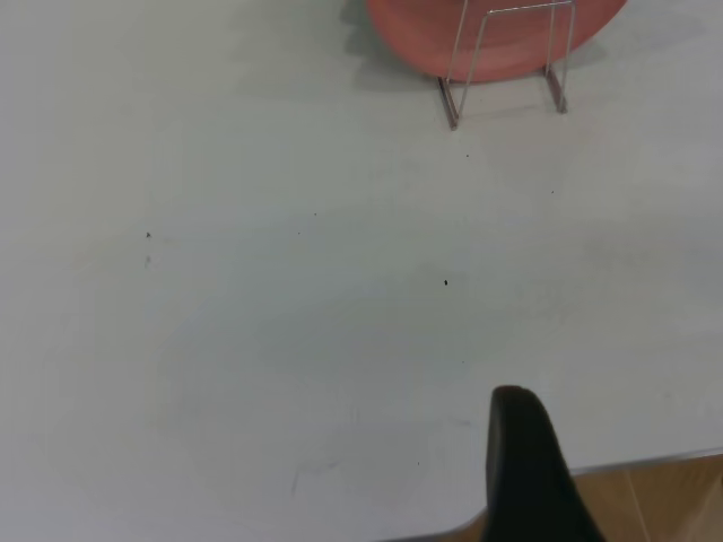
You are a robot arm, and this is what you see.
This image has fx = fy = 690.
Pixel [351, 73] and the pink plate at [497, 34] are 11.8 centimetres apart.
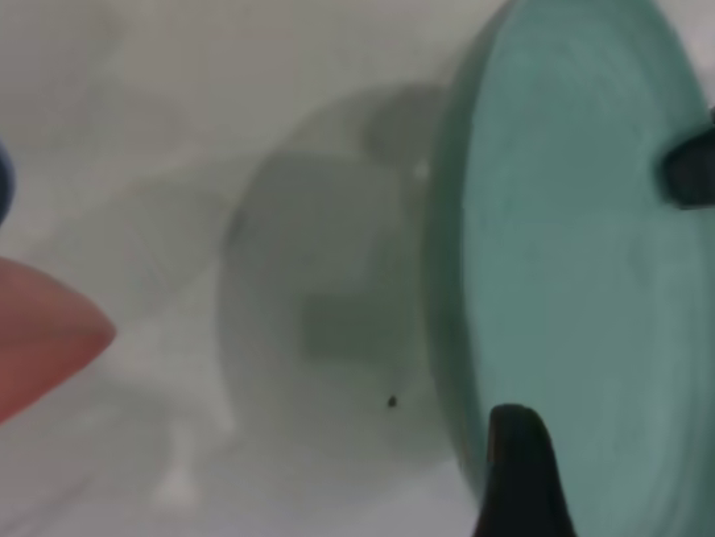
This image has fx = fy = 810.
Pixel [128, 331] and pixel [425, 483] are 12.6 centimetres apart.
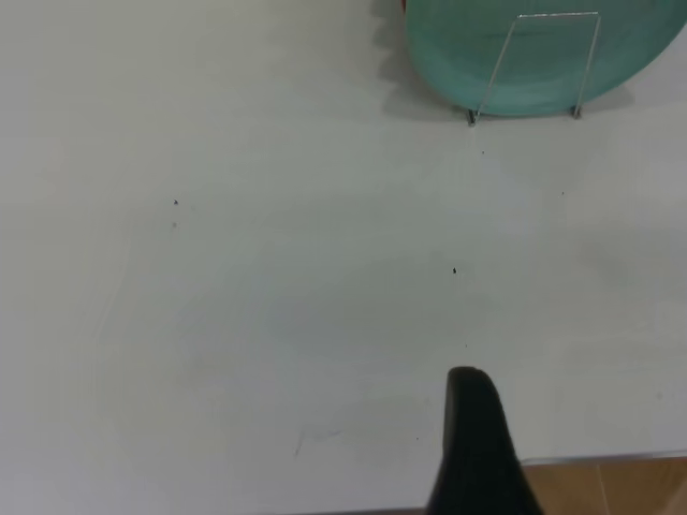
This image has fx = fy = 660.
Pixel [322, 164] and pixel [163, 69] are 16.9 centimetres apart.
